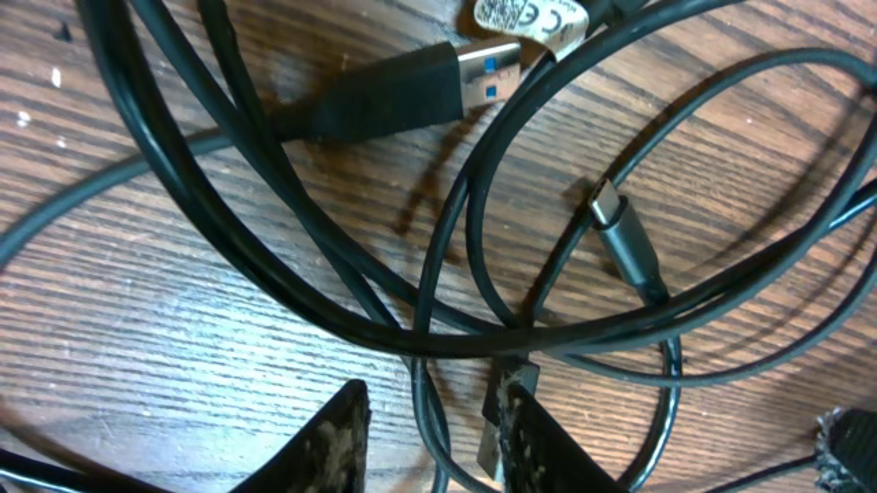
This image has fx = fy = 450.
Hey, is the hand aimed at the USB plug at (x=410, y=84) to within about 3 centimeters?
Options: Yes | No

No

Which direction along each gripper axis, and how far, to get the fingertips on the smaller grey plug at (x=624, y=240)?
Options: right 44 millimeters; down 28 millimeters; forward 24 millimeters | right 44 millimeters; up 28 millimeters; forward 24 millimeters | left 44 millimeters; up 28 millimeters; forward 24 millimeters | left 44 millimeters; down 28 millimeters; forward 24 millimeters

right 44 millimeters; up 28 millimeters; forward 24 millimeters

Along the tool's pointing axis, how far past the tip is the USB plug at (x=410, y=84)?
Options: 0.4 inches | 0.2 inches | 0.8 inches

0.8 inches

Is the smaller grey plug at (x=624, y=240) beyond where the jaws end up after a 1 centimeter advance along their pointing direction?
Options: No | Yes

Yes

